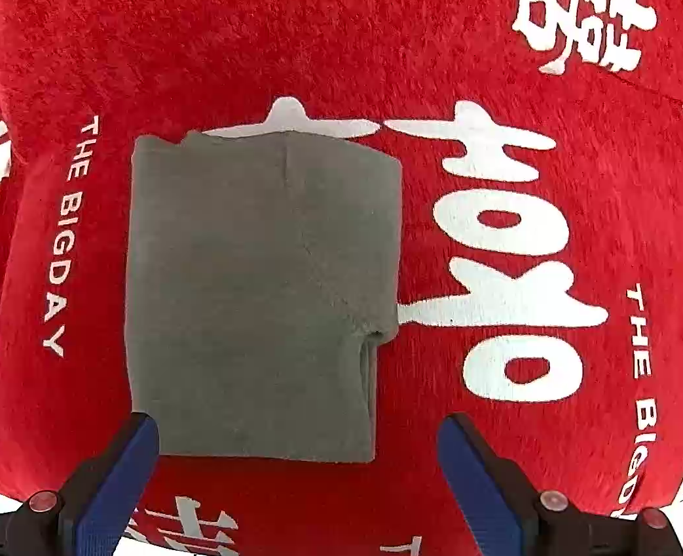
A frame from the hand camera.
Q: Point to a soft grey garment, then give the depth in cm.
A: <261, 297>, 28.0 cm
